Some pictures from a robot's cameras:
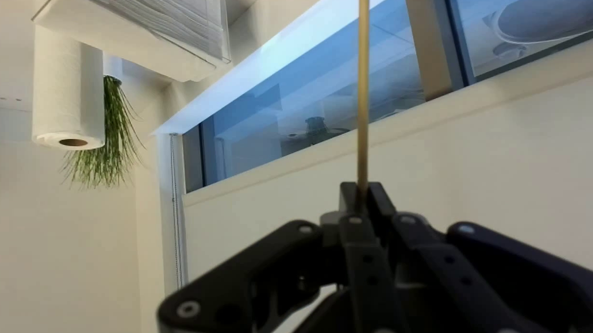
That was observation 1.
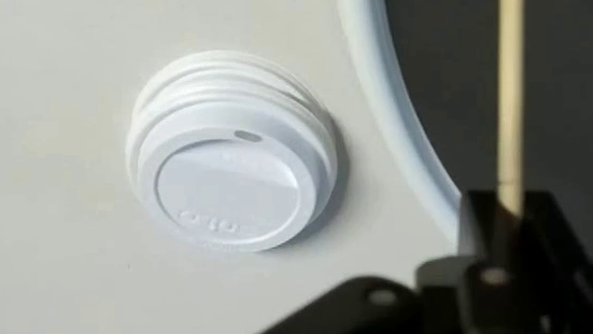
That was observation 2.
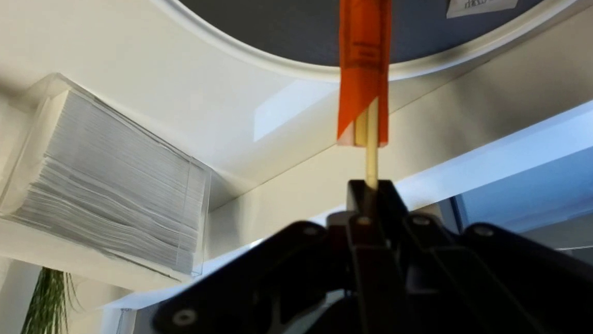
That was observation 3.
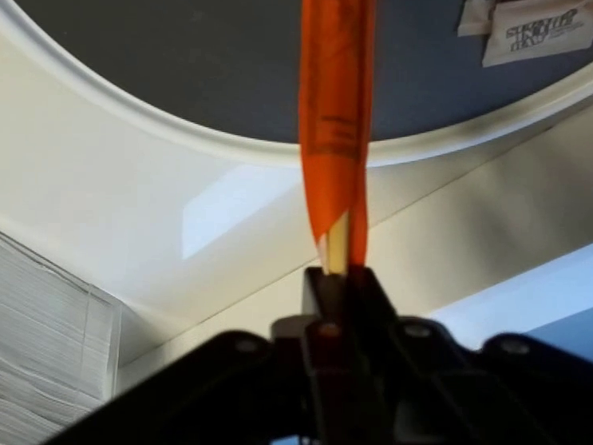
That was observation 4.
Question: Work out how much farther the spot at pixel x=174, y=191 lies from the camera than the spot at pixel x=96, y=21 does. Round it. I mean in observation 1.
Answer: about 28 inches

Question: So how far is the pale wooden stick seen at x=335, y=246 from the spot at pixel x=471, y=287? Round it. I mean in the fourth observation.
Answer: about 13 inches

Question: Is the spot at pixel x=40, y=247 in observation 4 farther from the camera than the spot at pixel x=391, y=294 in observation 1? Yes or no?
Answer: yes

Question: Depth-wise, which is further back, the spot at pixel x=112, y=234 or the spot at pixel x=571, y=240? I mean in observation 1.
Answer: the spot at pixel x=112, y=234

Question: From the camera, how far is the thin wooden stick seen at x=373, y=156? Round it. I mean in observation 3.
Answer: about 6 inches

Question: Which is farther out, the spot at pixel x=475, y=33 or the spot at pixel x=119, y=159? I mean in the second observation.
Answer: the spot at pixel x=119, y=159

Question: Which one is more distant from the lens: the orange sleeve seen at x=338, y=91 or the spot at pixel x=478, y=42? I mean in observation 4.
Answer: the spot at pixel x=478, y=42

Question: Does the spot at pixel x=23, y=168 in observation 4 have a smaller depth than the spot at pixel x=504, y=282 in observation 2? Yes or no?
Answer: no

